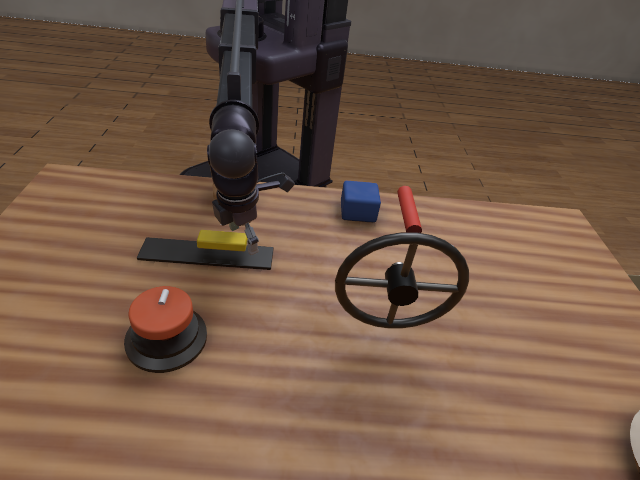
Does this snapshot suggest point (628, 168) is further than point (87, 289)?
Yes

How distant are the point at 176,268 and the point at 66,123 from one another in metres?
2.291

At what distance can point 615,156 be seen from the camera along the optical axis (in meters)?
3.013

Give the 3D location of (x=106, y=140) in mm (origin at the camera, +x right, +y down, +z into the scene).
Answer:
(-1210, -564, 2511)

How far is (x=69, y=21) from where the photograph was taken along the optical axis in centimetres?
394.5

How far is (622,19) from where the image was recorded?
3913 mm

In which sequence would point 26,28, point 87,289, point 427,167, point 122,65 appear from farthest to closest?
point 26,28
point 122,65
point 427,167
point 87,289

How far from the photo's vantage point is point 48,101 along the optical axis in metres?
2.795

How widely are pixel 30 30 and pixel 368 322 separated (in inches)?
171.52

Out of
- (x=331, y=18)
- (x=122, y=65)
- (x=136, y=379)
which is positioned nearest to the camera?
(x=136, y=379)

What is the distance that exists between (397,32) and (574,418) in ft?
13.005

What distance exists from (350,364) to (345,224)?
1.171 ft

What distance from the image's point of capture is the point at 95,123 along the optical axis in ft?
8.676

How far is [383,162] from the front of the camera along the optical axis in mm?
2636

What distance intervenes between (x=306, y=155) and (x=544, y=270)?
1074mm

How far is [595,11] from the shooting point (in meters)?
3.873

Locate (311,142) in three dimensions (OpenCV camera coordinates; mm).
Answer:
(-33, -378, 1716)

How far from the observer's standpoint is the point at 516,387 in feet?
2.299

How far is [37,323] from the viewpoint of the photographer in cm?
70.2

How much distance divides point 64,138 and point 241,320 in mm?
2279

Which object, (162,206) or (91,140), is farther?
(91,140)

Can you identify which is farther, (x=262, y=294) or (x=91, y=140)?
(x=91, y=140)

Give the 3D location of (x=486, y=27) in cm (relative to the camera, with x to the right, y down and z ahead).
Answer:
(148.8, -190.0, 396.1)
